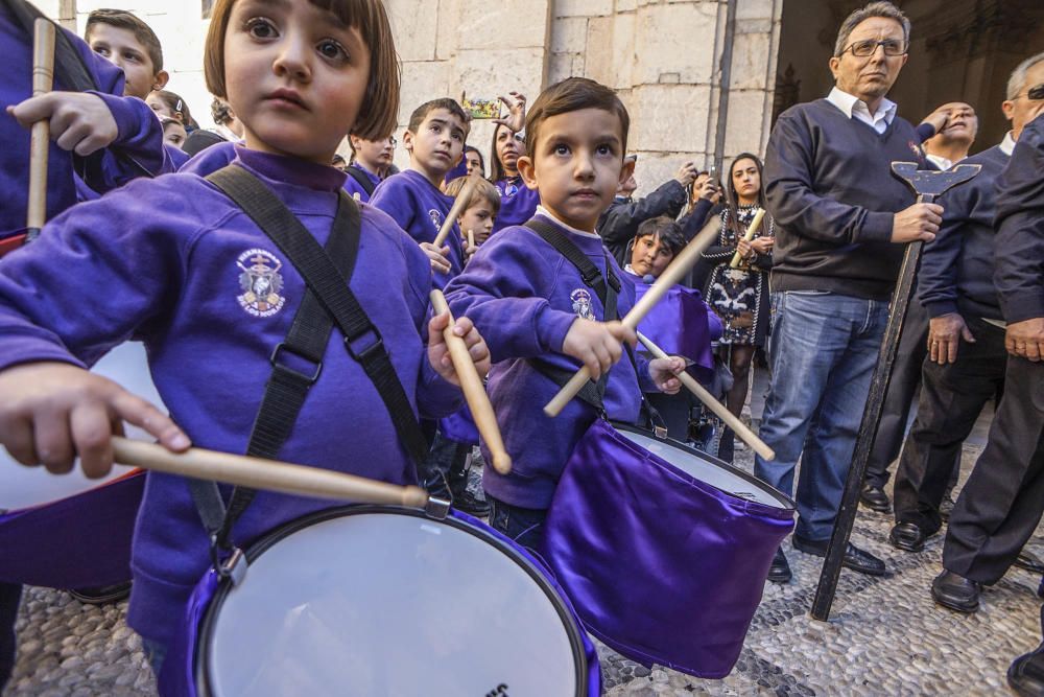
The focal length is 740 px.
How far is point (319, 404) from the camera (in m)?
0.797
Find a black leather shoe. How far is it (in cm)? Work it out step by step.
Pixel: (850, 556)
Opposite edges: (793, 540), (887, 570)
Size in the image = sqrt((887 - 793)^2 + (570 - 540)^2) = 99 px
Physical size ≈ 24.7 cm
Depth = focal length * physical size / size in the image = 740 * 24.7 / 99 = 184.6 cm
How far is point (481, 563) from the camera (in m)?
0.768
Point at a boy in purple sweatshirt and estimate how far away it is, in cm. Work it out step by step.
Pixel: (554, 303)
Opposite edges: (529, 546), (579, 77)
Size in the image = sqrt((579 - 529)^2 + (546 - 77)^2) = 472 px
Physical size ≈ 75.5 cm
Depth = focal length * physical size / size in the image = 740 * 75.5 / 472 = 118.4 cm
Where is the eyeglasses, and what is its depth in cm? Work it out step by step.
Pixel: (872, 48)
Opposite edges: (837, 54), (905, 46)
Size in the image = sqrt((905 - 837)^2 + (54 - 46)^2) = 68 px
Physical size ≈ 16.8 cm
Depth = focal length * physical size / size in the image = 740 * 16.8 / 68 = 182.8 cm
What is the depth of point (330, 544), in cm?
74.5
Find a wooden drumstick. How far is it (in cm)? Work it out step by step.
Pixel: (266, 473)
Opposite edges: (113, 448), (426, 498)
Size in the image = sqrt((426 - 113)^2 + (498 - 448)^2) = 317 px
Physical size ≈ 26.7 cm
Depth = focal length * physical size / size in the image = 740 * 26.7 / 317 = 62.3 cm
